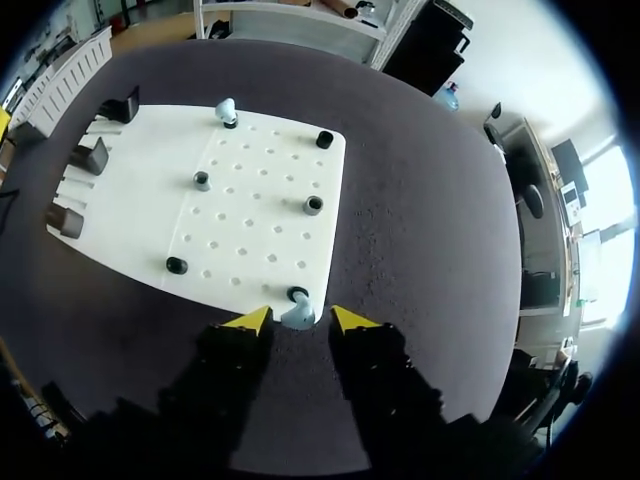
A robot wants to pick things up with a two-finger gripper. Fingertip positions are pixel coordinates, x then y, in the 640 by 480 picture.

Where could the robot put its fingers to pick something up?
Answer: [[265, 293], [322, 313]]

